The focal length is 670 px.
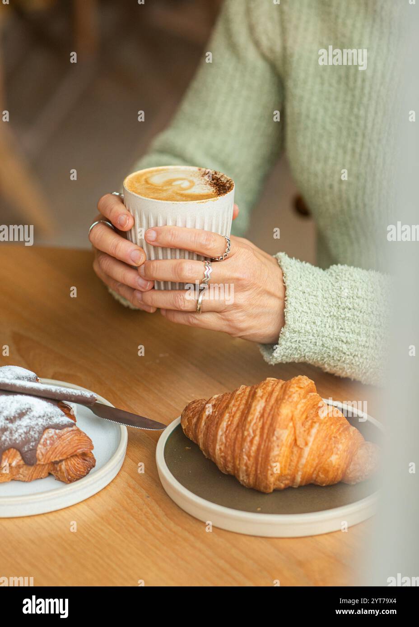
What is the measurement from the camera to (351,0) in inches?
38.8

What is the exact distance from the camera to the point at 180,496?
0.57 metres

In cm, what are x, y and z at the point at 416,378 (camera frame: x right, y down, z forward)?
(7, 2, 24)

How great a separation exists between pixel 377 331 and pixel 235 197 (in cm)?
49

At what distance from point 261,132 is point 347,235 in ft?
0.80

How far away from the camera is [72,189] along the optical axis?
293cm

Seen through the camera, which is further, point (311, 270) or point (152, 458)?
point (311, 270)

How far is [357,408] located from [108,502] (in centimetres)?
28

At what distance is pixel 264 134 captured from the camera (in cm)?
119

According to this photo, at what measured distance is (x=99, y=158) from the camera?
3.13 meters

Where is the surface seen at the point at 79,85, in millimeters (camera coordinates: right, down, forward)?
(-727, -1275, 3760)

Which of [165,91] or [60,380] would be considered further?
[165,91]

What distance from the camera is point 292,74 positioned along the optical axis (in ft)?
3.50

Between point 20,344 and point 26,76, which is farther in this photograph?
point 26,76

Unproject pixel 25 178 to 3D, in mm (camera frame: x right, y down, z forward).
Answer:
(-734, -538, 2680)

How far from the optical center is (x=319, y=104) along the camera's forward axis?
3.47 feet

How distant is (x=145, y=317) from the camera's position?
3.07ft

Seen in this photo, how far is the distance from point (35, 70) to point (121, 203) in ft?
10.7

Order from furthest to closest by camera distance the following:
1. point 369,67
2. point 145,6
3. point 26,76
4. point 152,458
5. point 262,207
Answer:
point 145,6 → point 26,76 → point 262,207 → point 369,67 → point 152,458

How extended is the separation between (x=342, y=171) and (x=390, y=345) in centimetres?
85

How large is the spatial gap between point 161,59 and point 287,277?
3606 millimetres

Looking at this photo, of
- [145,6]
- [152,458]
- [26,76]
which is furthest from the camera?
[145,6]

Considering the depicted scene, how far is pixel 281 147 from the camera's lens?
4.06 feet
